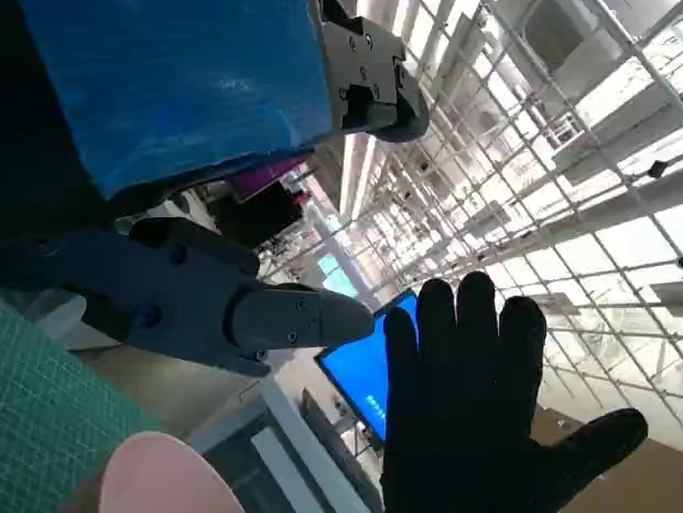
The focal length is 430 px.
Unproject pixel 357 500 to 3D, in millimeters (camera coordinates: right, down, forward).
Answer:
(40, 607, 1065)

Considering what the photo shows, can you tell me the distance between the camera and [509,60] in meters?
3.175

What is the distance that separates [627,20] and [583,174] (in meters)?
1.092

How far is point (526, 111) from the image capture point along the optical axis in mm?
3346

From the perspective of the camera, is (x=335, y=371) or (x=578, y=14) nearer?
(x=335, y=371)

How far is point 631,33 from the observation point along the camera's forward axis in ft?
7.572

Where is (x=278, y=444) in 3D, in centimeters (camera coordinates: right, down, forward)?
(-15.5, 45.8, 104.9)

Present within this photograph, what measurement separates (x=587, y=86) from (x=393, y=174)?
310.0 cm

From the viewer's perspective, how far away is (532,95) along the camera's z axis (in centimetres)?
312.2

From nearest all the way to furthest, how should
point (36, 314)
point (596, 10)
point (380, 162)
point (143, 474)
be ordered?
point (143, 474) < point (36, 314) < point (596, 10) < point (380, 162)

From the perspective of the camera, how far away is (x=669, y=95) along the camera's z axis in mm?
2224

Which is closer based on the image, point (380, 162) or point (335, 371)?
point (335, 371)

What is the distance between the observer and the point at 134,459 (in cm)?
29.3

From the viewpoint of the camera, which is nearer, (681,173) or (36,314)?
(36,314)

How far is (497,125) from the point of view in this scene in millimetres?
3703

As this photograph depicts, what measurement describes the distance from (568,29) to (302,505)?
2906mm

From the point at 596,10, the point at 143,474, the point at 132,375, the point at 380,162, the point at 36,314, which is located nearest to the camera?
the point at 143,474

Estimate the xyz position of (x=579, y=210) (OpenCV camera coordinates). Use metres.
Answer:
(1.831, -0.355, 3.294)

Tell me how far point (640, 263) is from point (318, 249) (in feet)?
10.365

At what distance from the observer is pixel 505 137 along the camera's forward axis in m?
3.726

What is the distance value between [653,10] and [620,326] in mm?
2566

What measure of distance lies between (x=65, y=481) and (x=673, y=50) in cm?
299.1

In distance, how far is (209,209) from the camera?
73.35 inches
